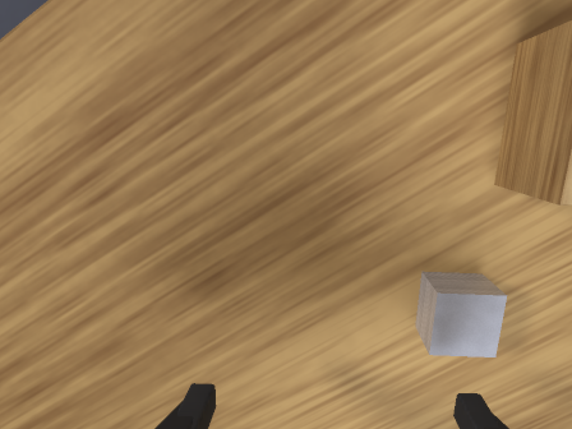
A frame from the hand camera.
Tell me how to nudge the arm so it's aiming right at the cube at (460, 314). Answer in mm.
55 mm right, 19 mm up.

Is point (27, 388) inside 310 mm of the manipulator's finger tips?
Yes.

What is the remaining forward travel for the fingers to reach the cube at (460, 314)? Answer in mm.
Approx. 36 mm.

